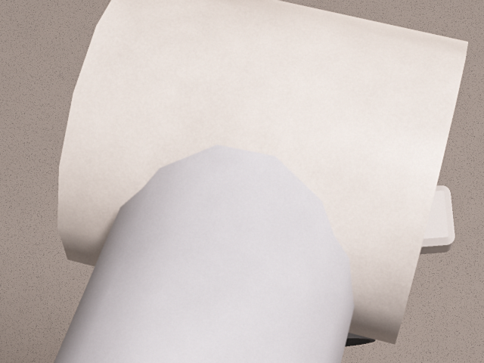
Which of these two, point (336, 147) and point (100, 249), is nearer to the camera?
point (336, 147)

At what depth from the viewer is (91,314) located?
0.33 metres

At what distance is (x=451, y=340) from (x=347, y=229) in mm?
1349

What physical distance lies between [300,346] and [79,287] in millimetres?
1420

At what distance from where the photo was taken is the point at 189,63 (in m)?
0.36

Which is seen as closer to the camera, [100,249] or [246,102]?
[246,102]

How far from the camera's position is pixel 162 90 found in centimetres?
36.0

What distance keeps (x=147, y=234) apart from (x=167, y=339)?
0.136 feet

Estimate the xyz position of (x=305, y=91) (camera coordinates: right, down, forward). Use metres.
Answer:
(0.020, -0.028, 0.357)

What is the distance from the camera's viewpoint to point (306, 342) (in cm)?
32.8

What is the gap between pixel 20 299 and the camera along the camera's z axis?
1.72 m

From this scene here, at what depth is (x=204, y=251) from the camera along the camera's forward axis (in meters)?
0.33

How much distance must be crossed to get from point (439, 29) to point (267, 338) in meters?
1.56

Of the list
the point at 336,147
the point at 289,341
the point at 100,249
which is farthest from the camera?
the point at 100,249

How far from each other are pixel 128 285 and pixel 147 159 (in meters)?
0.05

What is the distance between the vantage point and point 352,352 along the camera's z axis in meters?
1.66

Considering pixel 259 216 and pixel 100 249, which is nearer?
pixel 259 216

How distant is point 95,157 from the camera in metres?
0.36

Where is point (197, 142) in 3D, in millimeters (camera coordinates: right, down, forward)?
(-14, -12, 357)

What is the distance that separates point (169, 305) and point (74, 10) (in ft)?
5.26

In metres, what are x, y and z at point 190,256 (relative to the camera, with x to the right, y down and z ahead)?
(-0.015, 0.022, 0.327)

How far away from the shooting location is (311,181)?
1.154ft

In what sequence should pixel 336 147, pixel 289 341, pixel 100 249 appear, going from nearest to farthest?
pixel 289 341, pixel 336 147, pixel 100 249
